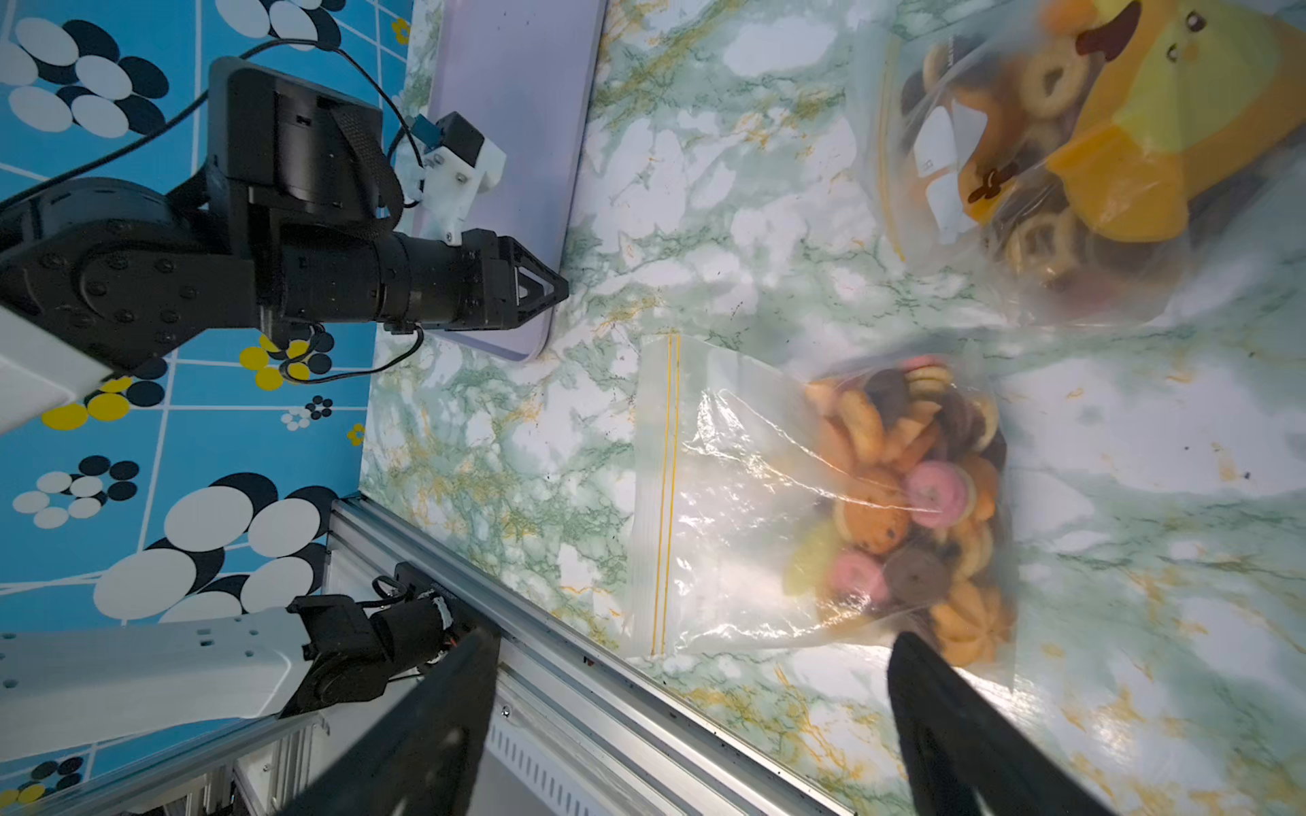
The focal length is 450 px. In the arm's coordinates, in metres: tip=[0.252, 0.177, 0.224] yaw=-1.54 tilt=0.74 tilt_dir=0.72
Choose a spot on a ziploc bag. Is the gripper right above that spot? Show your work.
Ziploc bag: pixel (823, 519)
Spot straight below the gripper: (853, 522)
Error right in the picture ≈ -0.022 m
Error up in the picture ≈ -0.002 m
Picture right, in the arm's axes = (cos(yaw), sin(yaw)) = (cos(-1.54), sin(-1.54)) = (0.031, -1.000)
Picture up, in the arm's axes = (-sin(yaw), cos(yaw)) = (1.000, 0.031)
Move = error right · picture right + error up · picture up = -0.022 · (0.031, -1.000) + (-0.002) · (1.000, 0.031) = (-0.003, 0.022) m
New position = tip + move = (0.252, 0.177) + (-0.003, 0.022) = (0.249, 0.199) m
Length of the move = √((-0.003)² + 0.022²) = 0.022 m
Lined up (within 0.02 m)? 0.022 ≥ 0.02, so no
